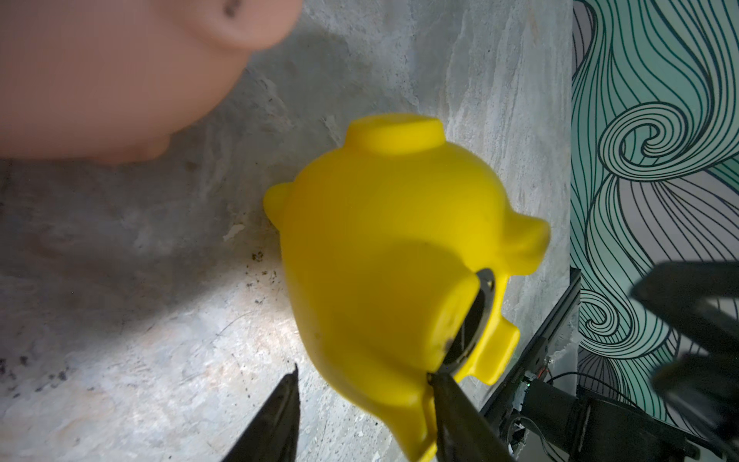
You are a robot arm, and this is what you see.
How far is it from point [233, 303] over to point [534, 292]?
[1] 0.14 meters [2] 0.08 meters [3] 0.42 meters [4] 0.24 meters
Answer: 3
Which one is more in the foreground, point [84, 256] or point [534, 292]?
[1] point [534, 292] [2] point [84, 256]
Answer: 2
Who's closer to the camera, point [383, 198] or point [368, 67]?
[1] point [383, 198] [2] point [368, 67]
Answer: 1
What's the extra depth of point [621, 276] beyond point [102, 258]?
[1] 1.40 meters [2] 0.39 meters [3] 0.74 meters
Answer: 2
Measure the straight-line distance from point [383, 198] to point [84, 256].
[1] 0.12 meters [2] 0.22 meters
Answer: 1
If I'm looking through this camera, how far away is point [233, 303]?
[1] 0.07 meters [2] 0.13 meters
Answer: 2
